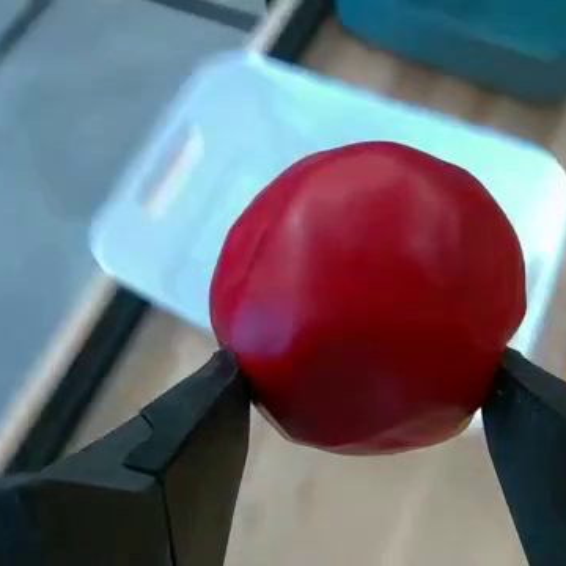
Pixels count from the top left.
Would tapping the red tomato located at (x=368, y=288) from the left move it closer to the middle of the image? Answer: no
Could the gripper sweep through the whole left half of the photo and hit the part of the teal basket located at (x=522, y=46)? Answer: no
